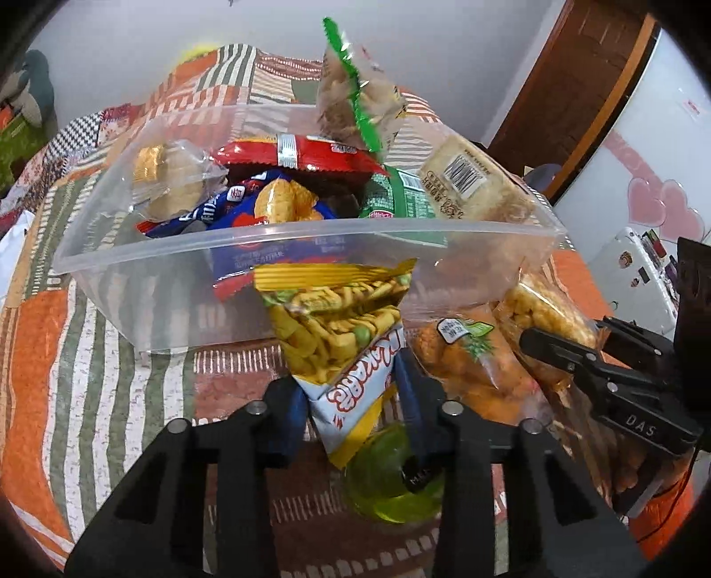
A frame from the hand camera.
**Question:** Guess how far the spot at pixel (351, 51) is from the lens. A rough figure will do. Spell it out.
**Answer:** one hundred millimetres

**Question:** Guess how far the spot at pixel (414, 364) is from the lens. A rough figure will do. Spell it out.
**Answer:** one hundred one millimetres

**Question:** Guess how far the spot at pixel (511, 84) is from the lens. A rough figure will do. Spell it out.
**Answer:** one thousand four hundred thirty-two millimetres

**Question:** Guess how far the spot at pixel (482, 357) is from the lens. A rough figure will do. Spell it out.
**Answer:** one hundred seven millimetres

